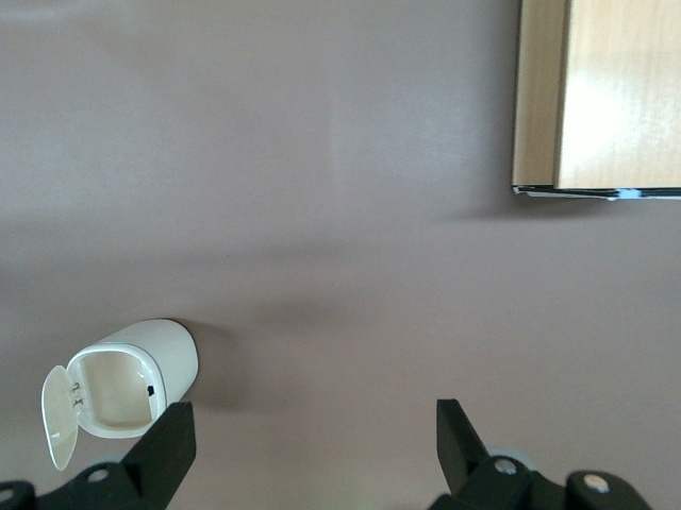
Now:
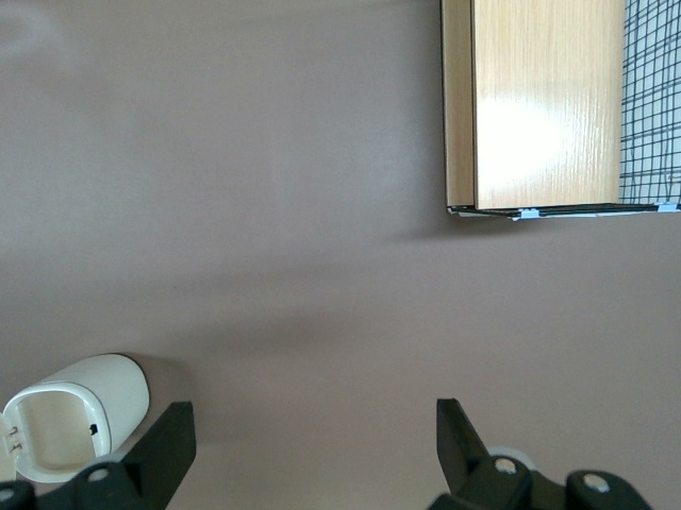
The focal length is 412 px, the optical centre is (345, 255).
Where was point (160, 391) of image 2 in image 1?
[209, 358]
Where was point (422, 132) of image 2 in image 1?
[492, 106]
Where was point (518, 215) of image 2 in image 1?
[615, 195]
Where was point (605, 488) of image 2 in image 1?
on the gripper
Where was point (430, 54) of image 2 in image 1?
[506, 22]
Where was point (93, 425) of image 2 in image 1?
[150, 387]
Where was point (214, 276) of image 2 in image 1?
[267, 247]
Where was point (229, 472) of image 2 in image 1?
[272, 441]
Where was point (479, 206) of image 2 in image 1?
[560, 185]
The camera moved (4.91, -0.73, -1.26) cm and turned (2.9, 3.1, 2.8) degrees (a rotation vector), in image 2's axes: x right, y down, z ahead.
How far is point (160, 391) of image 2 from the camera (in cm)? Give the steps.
Same point in image 1: (209, 358)
Lens distortion: small
Corrected for the turn = (209, 358) rotated by (-2.9, -3.1, -2.8) degrees = (188, 390)
Disparity in x = 188 - 160 = 28 px
Pixels from centre = 188 - 345 = -157 px
Depth = (focal length * move right - pixels from centre * move ahead) / disparity = (412 * 4.91 - (-157) * (-1.26)) / 28 = (2022.92 - 197.82) / 28 = 1825.1 / 28 = 65.2 cm
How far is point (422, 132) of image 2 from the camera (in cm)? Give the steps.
Same point in image 1: (492, 106)
Lens distortion: small
Corrected for the turn = (492, 106) rotated by (-2.9, -3.1, -2.8) degrees = (458, 125)
Disparity in x = 458 - 422 = 36 px
Pixels from centre = 458 - 345 = 113 px
Depth = (focal length * move right - pixels from centre * move ahead) / disparity = (412 * 4.91 - 113 * (-1.26)) / 36 = (2022.92 - (-142.38)) / 36 = 2165.3 / 36 = 60.1 cm
